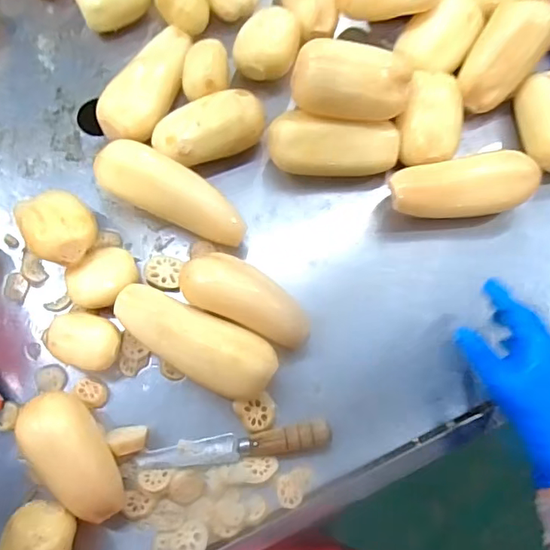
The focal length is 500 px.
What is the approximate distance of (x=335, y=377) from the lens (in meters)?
0.56

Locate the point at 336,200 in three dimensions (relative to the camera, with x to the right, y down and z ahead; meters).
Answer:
(0.075, -0.091, 0.633)

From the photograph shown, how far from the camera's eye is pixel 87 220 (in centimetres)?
54.2

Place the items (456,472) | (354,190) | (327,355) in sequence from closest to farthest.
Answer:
(327,355)
(354,190)
(456,472)

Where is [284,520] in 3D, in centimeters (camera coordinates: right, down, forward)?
(0.9, 24.9, 49.6)

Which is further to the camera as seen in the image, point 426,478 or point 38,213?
point 426,478

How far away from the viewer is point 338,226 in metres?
0.62

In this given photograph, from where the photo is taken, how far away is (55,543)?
449 millimetres

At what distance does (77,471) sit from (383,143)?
0.49m

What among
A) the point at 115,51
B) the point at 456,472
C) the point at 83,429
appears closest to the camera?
the point at 83,429

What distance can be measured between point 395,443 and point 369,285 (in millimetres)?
179

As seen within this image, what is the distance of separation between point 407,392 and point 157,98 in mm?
459

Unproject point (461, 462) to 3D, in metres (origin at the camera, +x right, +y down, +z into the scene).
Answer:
(0.470, 0.476, 1.274)

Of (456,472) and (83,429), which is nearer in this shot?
(83,429)

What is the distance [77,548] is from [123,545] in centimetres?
4.7

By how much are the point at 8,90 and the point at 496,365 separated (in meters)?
0.68

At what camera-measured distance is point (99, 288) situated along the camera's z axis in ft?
1.79

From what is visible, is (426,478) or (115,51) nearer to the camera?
(115,51)

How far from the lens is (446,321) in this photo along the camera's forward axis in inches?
23.11

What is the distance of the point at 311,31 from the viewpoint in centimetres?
67.7

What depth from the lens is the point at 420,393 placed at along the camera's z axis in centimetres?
55.6

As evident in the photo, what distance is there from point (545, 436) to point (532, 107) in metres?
0.41

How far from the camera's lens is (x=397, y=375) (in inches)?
22.08
